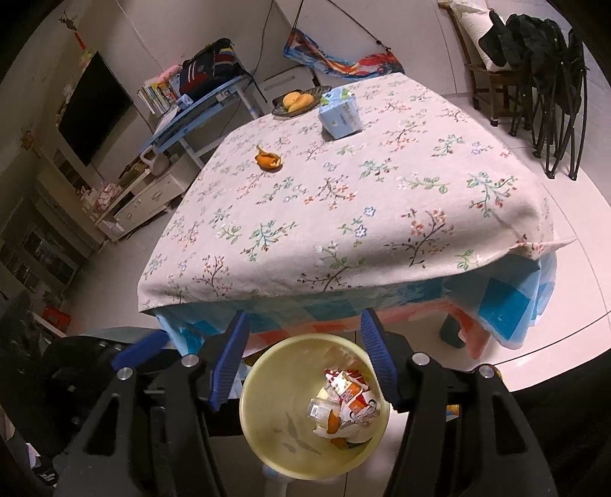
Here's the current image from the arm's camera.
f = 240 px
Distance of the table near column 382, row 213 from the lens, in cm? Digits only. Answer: 16.7
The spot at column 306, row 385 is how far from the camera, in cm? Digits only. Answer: 43.9
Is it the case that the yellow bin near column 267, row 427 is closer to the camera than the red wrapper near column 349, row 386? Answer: Yes.
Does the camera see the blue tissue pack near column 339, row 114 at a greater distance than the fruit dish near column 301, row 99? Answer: No.
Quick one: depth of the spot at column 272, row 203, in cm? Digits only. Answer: 24.7
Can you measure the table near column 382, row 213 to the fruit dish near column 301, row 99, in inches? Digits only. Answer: 15.2
